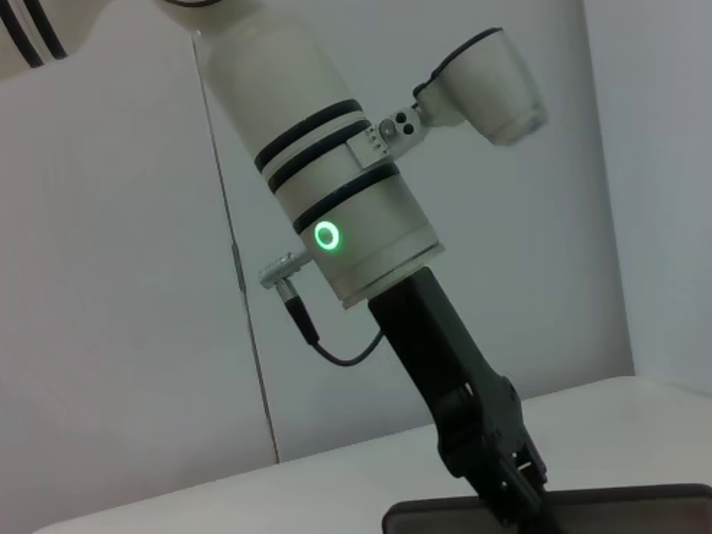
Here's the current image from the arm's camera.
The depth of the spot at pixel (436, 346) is 15.6 in.
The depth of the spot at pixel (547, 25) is 33.0 in.
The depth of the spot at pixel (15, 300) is 29.6 in.
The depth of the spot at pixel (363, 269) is 15.8 in.
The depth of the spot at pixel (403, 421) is 33.1 in.
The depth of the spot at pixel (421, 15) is 31.9 in.
